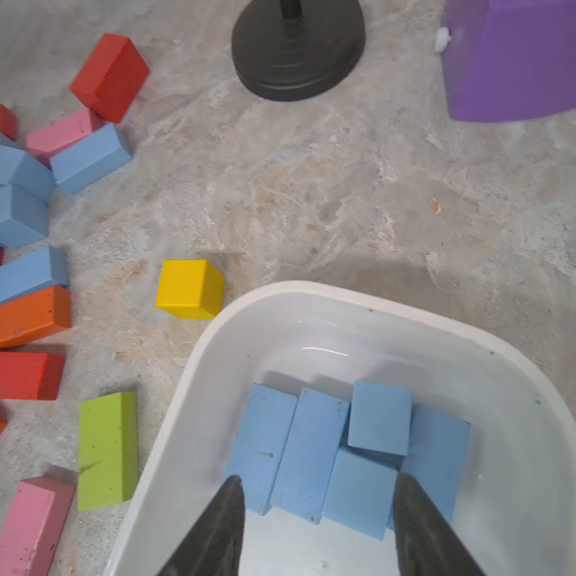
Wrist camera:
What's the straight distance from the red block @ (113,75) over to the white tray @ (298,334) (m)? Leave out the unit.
0.272

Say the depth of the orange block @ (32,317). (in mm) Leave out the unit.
235

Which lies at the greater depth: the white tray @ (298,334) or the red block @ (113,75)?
red block

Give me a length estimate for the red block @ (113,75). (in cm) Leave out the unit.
6.5

